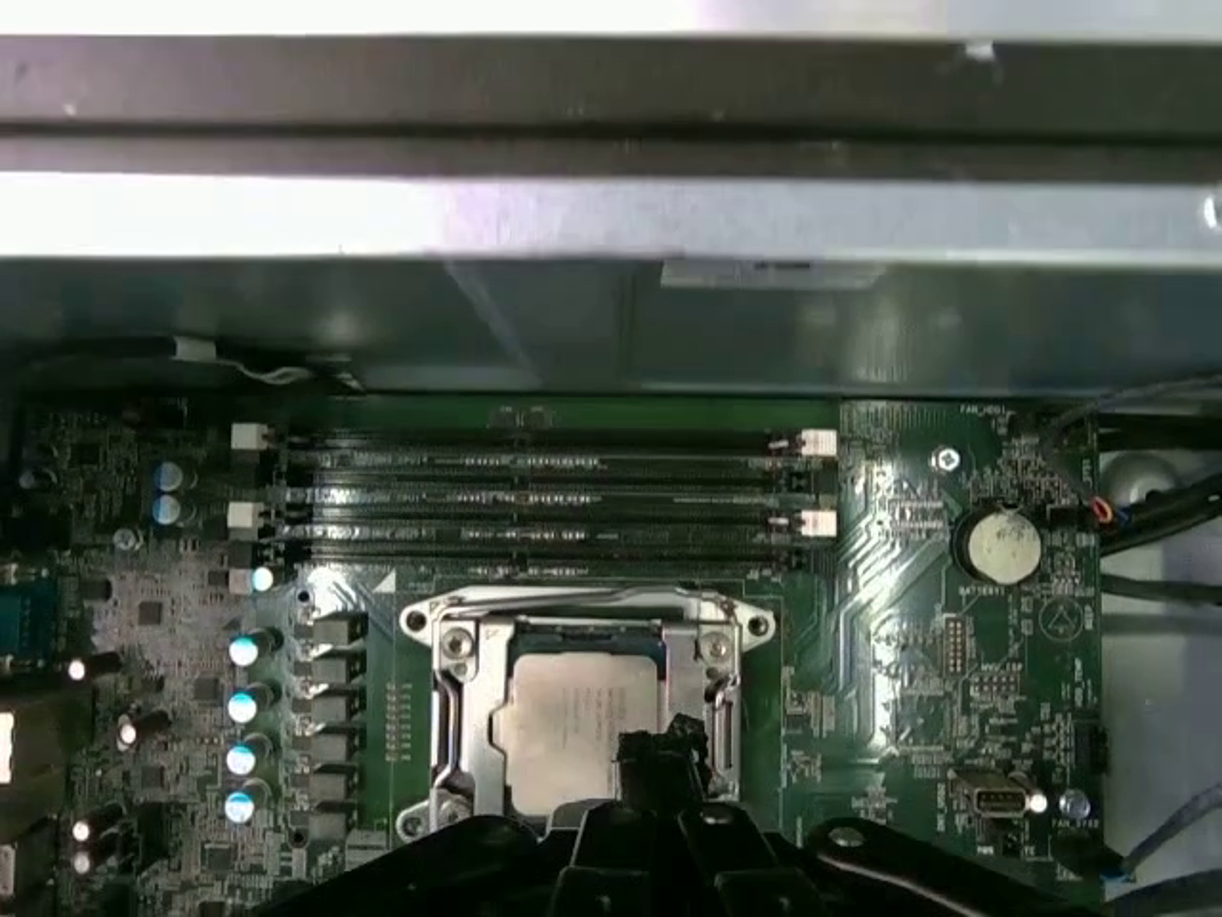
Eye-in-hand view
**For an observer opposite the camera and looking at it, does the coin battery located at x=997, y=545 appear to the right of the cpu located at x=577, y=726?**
no

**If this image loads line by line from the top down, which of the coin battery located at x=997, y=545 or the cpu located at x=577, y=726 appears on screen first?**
the coin battery

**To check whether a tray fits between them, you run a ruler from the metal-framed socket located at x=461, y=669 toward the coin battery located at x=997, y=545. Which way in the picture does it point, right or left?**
right

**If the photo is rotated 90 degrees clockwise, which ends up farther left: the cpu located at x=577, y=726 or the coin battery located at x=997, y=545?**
the cpu

